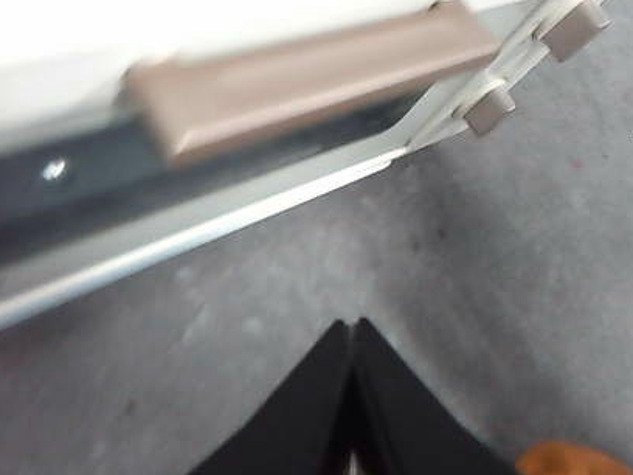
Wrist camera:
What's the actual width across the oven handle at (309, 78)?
27 mm wide.
